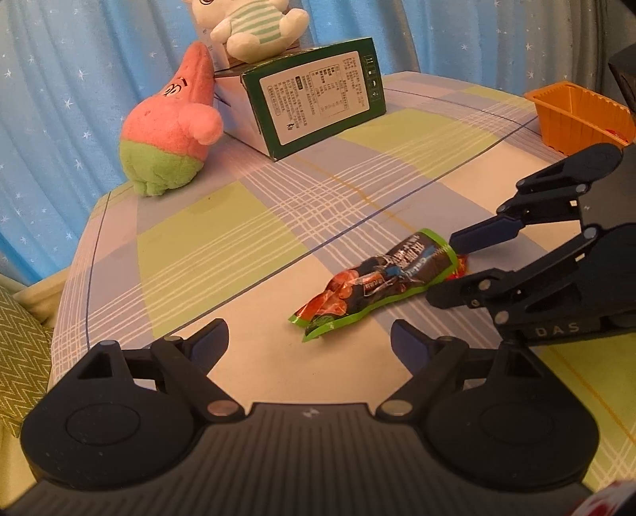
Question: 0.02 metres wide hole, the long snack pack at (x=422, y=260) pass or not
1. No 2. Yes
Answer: 1

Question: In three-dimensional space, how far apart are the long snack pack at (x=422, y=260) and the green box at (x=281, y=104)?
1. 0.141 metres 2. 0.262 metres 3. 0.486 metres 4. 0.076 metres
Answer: 2

